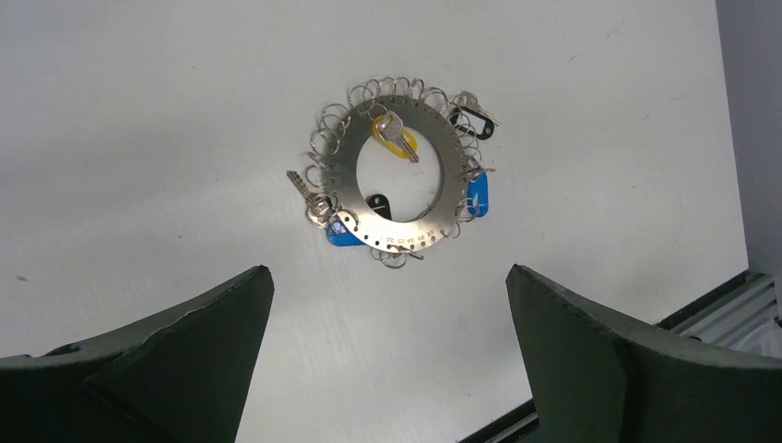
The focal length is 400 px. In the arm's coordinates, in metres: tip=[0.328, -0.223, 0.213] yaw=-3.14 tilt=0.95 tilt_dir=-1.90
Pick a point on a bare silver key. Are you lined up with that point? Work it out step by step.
Bare silver key: pixel (302, 189)
Spot straight below the gripper: (295, 246)
Offset right in the image ≈ 0.005 m
Offset up in the image ≈ 0.046 m
Image right, in the arm's axes = (cos(yaw), sin(yaw)) = (cos(-3.14), sin(-3.14)) = (-1.000, -0.002)
Image up, in the arm's axes = (-sin(yaw), cos(yaw)) = (0.002, -1.000)
Move = offset right × image right + offset up × image up = 0.005 × (-1.000, -0.002) + 0.046 × (0.002, -1.000) = (-0.005, -0.046) m
New position = tip + move = (0.328, -0.223) + (-0.005, -0.046) = (0.323, -0.269) m
Length of the move = √((-0.005)² + (-0.046)²) = 0.046 m
Lined up (within 0.02 m)? 0.046 ≥ 0.02, so no
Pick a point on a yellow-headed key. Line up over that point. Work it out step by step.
Yellow-headed key: pixel (394, 137)
Spot straight below the gripper: (295, 246)
Offset right in the image ≈ 0.083 m
Offset up in the image ≈ 0.095 m
Image right, in the arm's axes = (cos(yaw), sin(yaw)) = (cos(-3.14), sin(-3.14)) = (-1.000, -0.002)
Image up, in the arm's axes = (-sin(yaw), cos(yaw)) = (0.002, -1.000)
Move = offset right × image right + offset up × image up = 0.083 × (-1.000, -0.002) + 0.095 × (0.002, -1.000) = (-0.083, -0.095) m
New position = tip + move = (0.328, -0.223) + (-0.083, -0.095) = (0.245, -0.318) m
Length of the move = √((-0.083)² + (-0.095)²) = 0.126 m
Already lined up (within 0.02 m)? 0.126 ≥ 0.02, so no
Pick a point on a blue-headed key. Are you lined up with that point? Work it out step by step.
Blue-headed key: pixel (477, 196)
Spot straight below the gripper: (295, 246)
Offset right in the image ≈ 0.174 m
Offset up in the image ≈ 0.047 m
Image right, in the arm's axes = (cos(yaw), sin(yaw)) = (cos(-3.14), sin(-3.14)) = (-1.000, -0.002)
Image up, in the arm's axes = (-sin(yaw), cos(yaw)) = (0.002, -1.000)
Move = offset right × image right + offset up × image up = 0.174 × (-1.000, -0.002) + 0.047 × (0.002, -1.000) = (-0.174, -0.047) m
New position = tip + move = (0.328, -0.223) + (-0.174, -0.047) = (0.154, -0.270) m
Length of the move = √((-0.174)² + (-0.047)²) = 0.180 m
Lined up (within 0.02 m)? 0.180 ≥ 0.02, so no
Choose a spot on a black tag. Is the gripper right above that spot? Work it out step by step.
Black tag: pixel (472, 120)
Spot straight below the gripper: (295, 246)
Offset right in the image ≈ 0.167 m
Offset up in the image ≈ 0.120 m
Image right, in the arm's axes = (cos(yaw), sin(yaw)) = (cos(-3.14), sin(-3.14)) = (-1.000, -0.002)
Image up, in the arm's axes = (-sin(yaw), cos(yaw)) = (0.002, -1.000)
Move = offset right × image right + offset up × image up = 0.167 × (-1.000, -0.002) + 0.120 × (0.002, -1.000) = (-0.167, -0.120) m
New position = tip + move = (0.328, -0.223) + (-0.167, -0.120) = (0.161, -0.343) m
Length of the move = √((-0.167)² + (-0.120)²) = 0.206 m
Lined up (within 0.02 m)? 0.206 ≥ 0.02, so no
